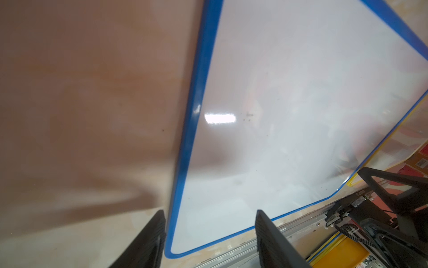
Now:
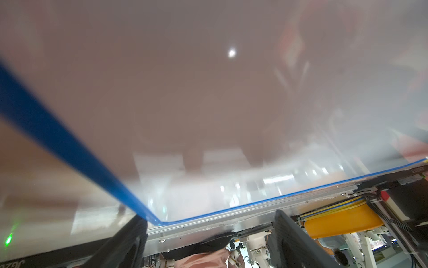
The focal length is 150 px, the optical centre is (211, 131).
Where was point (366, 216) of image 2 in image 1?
[354, 250]
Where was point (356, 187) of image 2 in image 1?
[325, 216]
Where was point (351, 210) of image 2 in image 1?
[339, 246]
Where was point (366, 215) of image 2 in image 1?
[355, 249]
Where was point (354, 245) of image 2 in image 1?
out of view
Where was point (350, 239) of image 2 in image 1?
out of view
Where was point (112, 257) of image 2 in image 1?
on the gripper
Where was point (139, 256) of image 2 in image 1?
on the gripper
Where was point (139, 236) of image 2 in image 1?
on the gripper
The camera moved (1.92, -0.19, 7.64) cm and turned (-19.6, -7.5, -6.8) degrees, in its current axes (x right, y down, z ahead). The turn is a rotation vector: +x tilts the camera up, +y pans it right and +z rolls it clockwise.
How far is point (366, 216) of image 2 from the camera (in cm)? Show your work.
In image 1: (354, 250)
Lens distortion: small, but non-square pixels can throw off triangulation
Estimated depth ≈ 56.3 cm
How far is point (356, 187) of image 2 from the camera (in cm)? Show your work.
In image 1: (325, 216)
Lens distortion: small, but non-square pixels can throw off triangulation
Estimated depth ≈ 29.4 cm
